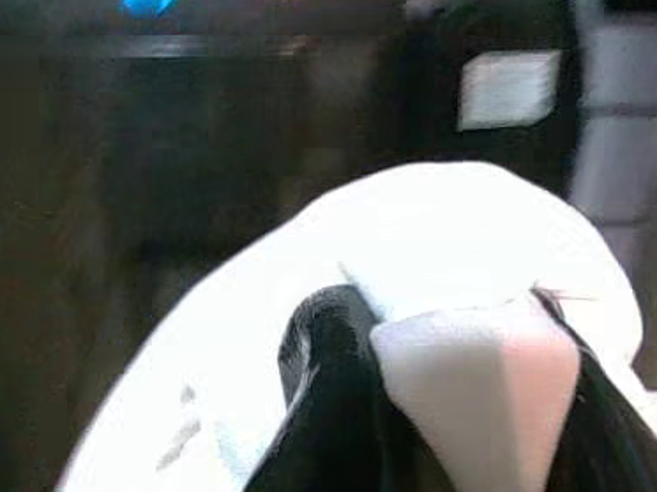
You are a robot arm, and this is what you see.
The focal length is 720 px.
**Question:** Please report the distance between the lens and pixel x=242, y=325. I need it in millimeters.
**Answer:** 107

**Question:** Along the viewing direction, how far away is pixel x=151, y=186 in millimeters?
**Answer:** 470

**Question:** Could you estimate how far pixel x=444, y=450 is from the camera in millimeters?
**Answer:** 61

